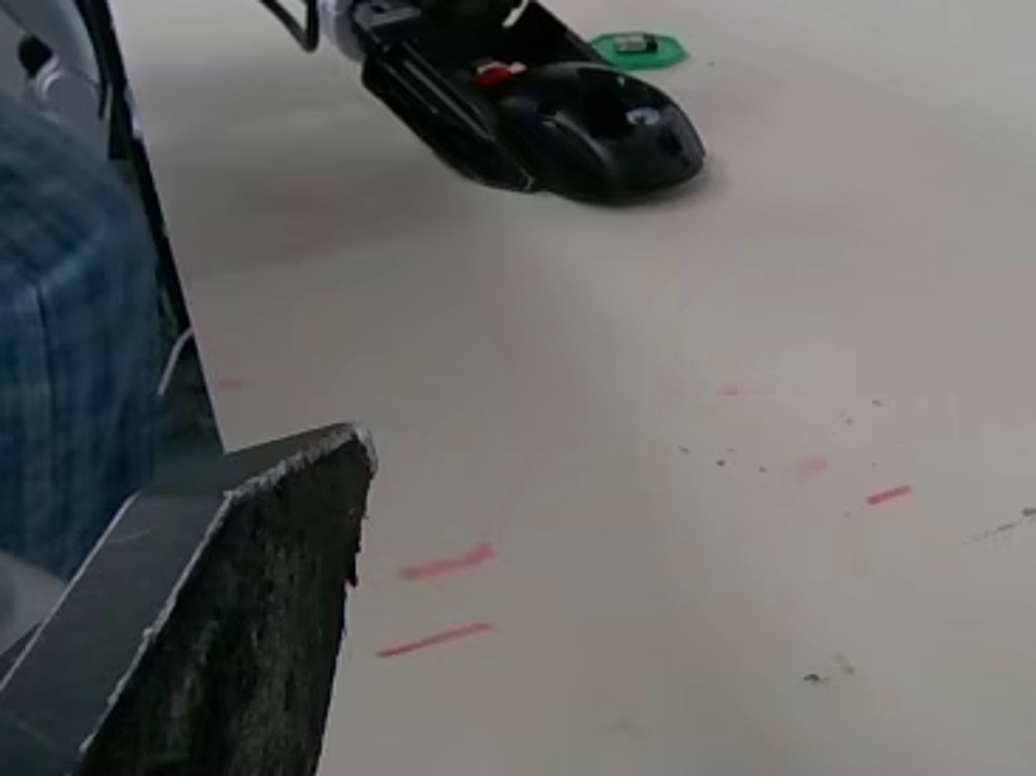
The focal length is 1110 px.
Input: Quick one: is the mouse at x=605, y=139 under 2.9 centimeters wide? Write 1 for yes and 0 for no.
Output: 0
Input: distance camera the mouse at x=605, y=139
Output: Looks like 38.9 centimeters.
